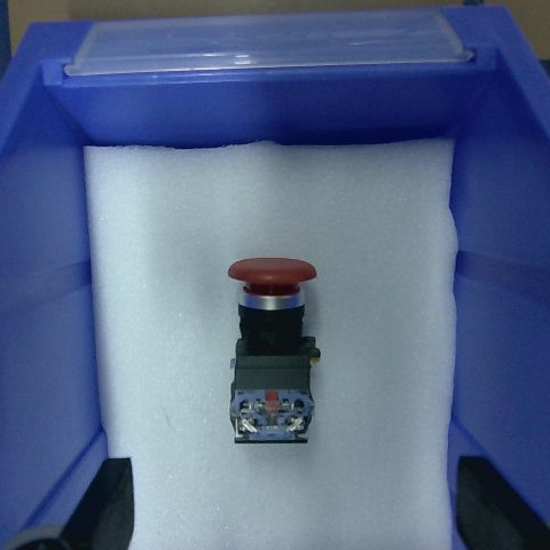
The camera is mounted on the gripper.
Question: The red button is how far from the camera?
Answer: about 219 millimetres

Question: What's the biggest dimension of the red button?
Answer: about 36 millimetres

